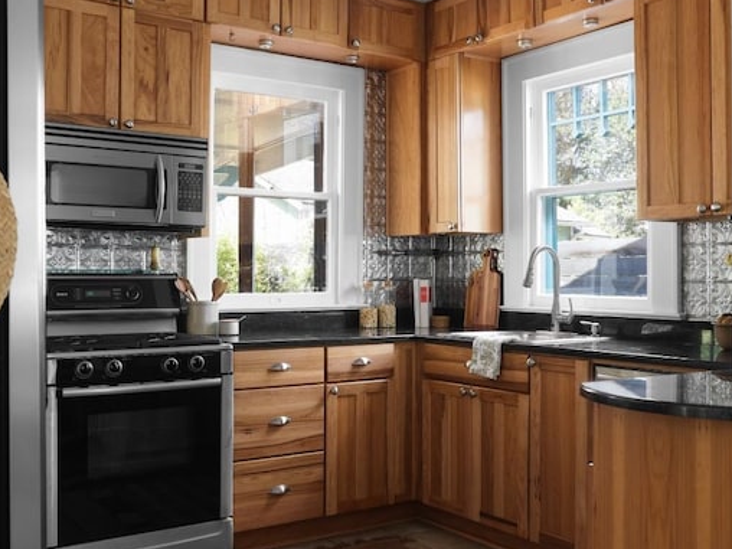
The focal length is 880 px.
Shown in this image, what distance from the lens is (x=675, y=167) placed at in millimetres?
3292

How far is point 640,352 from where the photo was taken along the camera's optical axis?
10.3ft

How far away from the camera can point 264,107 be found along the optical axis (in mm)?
4403

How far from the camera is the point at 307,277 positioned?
4.57 meters

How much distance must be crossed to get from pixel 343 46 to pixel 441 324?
1488mm

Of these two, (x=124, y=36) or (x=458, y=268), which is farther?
(x=458, y=268)

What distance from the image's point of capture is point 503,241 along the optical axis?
4540 mm

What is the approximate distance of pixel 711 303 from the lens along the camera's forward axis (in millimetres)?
3576

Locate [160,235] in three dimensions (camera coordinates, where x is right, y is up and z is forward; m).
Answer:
(-0.93, 0.18, 3.99)

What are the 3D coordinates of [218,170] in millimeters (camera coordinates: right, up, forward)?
(-714, 501, 4265)

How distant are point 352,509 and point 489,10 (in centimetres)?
239

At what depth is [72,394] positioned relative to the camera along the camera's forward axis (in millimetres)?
3158

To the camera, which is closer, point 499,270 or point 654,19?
point 654,19

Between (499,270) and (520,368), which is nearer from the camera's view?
(520,368)

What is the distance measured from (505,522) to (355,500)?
0.68 metres

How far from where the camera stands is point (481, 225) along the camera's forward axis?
4.45 m

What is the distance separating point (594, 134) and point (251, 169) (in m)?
1.66

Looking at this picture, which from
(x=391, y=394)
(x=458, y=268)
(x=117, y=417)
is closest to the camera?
(x=117, y=417)

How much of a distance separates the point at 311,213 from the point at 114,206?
4.04ft

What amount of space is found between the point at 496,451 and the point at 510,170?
1525 millimetres

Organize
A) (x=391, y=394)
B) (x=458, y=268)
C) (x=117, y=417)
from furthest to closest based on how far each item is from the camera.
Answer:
(x=458, y=268) → (x=391, y=394) → (x=117, y=417)

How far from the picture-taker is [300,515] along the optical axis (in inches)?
148

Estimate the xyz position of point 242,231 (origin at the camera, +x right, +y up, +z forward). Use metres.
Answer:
(-0.61, 0.21, 4.35)
